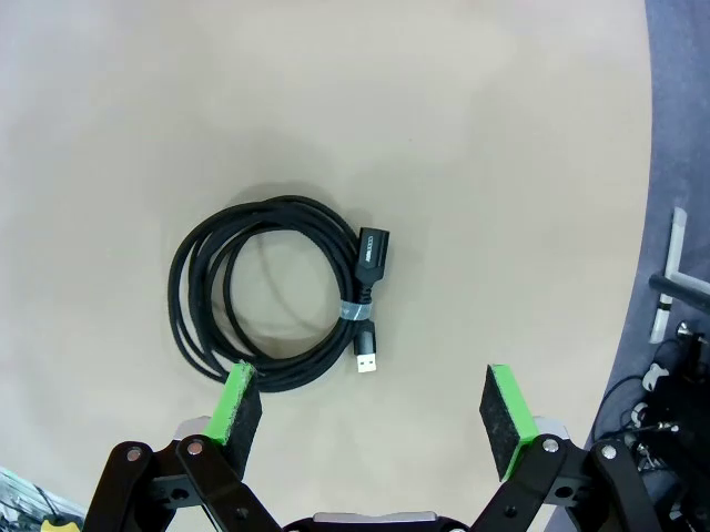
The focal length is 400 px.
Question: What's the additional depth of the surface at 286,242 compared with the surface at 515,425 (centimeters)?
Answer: 15.6cm

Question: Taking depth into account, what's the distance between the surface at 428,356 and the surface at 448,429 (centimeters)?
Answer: 6.5cm

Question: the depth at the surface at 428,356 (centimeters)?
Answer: 27.1cm

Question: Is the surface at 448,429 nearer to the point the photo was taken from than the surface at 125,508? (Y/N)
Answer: N

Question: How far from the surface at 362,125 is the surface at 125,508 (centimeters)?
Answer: 23.3cm

